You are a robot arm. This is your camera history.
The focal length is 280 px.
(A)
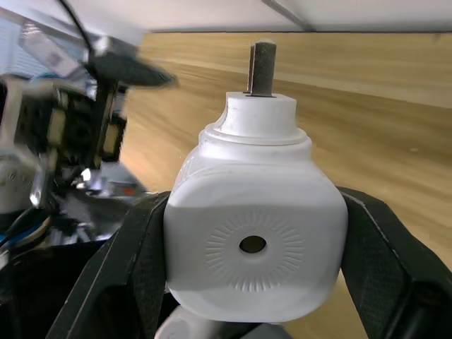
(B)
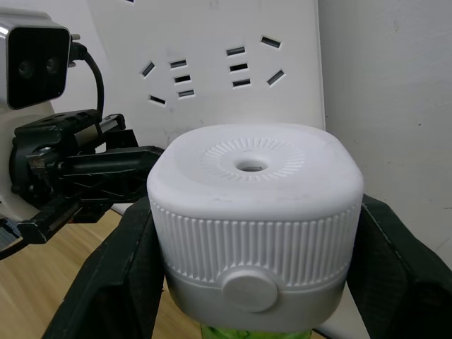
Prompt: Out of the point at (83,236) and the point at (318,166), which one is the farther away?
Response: The point at (83,236).

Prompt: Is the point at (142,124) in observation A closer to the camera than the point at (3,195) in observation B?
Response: No.

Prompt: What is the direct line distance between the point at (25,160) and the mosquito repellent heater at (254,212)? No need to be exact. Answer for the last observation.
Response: Approx. 131 millimeters.

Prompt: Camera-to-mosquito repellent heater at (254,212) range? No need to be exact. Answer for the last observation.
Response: Approx. 58 millimeters.

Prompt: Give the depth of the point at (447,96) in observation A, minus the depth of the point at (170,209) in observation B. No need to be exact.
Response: 136 millimeters.

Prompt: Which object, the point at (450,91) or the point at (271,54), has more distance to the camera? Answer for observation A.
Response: The point at (450,91).

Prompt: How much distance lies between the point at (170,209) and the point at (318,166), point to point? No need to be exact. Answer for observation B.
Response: Approx. 39 millimeters.

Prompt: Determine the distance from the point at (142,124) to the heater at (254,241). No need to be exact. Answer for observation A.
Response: Approx. 524 millimeters.

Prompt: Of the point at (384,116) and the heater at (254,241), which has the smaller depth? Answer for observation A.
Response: The heater at (254,241).

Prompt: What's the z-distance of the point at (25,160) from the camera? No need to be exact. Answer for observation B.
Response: Approx. 135 millimeters.

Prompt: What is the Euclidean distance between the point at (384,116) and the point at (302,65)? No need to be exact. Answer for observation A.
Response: Approx. 107 millimeters.

